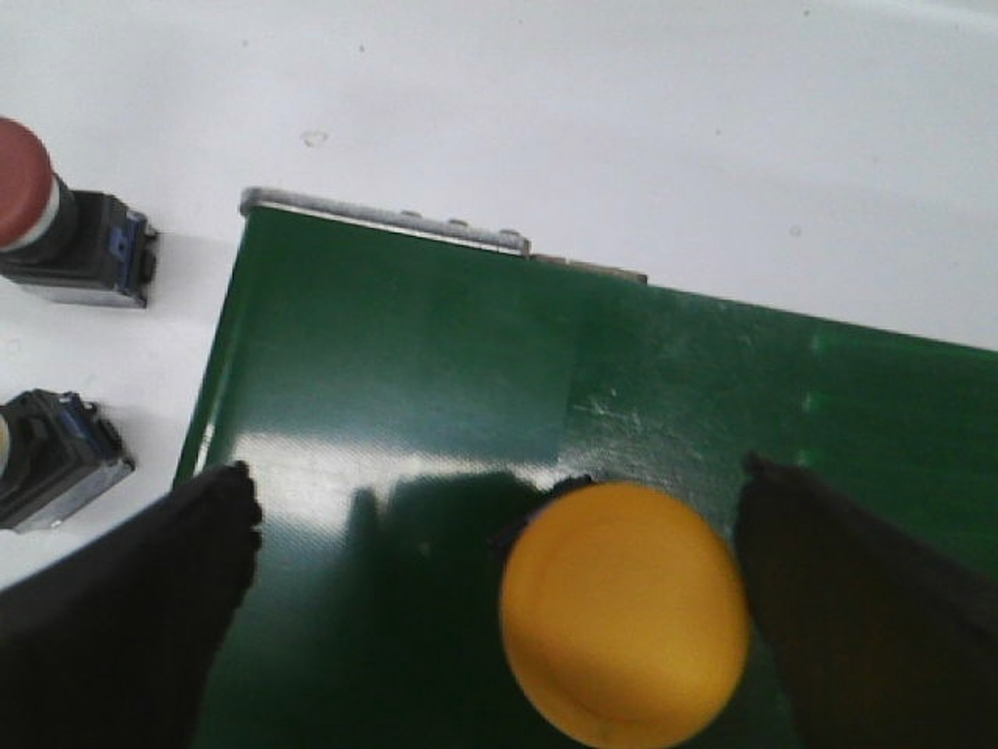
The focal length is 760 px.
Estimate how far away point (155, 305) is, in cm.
27.0
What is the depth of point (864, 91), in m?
0.296
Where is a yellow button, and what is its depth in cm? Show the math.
Location: (626, 612)
Endpoints: (501, 616), (747, 616)
Apparent span = 747 - 501 = 246 px
Physical span ~ 3.6 cm
Distance = focal length * physical span / apparent span = 760 * 3.6 / 246 = 11.1 cm
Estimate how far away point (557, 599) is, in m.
0.112
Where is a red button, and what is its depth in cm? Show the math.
Location: (25, 167)
Endpoints: (26, 130), (26, 231)
Apparent span = 231 - 130 = 101 px
Physical span ~ 2.7 cm
Distance = focal length * physical span / apparent span = 760 * 2.7 / 101 = 20.3 cm
